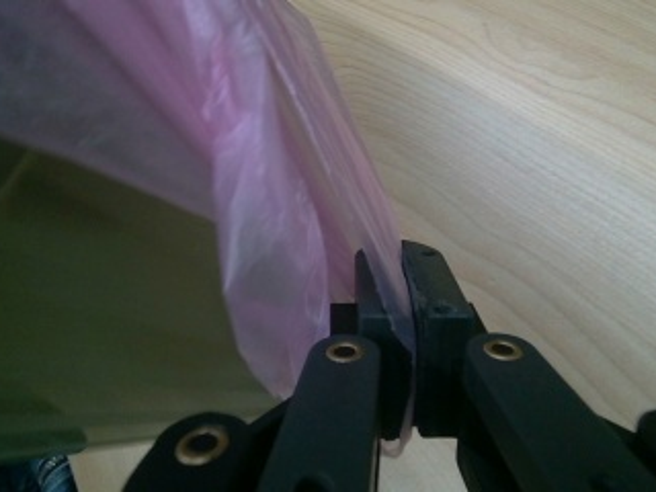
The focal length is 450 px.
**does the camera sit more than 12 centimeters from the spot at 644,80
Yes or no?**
Yes

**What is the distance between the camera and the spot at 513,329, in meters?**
Approximately 0.192 meters

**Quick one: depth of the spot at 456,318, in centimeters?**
Approximately 7.5 centimeters

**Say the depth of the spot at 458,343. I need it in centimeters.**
Approximately 7.5 centimeters

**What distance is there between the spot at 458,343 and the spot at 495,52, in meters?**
Approximately 0.230 meters

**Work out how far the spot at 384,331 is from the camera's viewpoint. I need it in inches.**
Approximately 3.1 inches

